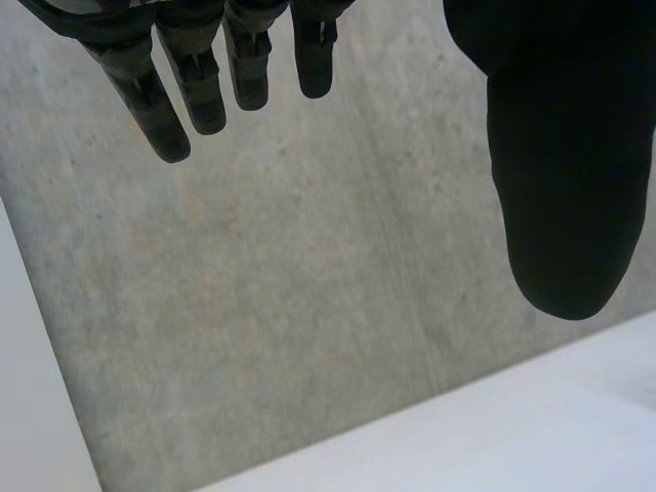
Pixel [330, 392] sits 687 millimeters from the camera.
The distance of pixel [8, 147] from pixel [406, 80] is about 648 millimeters.
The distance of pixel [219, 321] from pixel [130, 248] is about 183 millimeters.
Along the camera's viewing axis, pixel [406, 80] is 702 millimeters out.
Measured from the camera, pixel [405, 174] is 704 millimeters away.
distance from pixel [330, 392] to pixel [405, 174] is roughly 397 millimeters
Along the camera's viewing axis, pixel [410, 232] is 706 millimeters out.
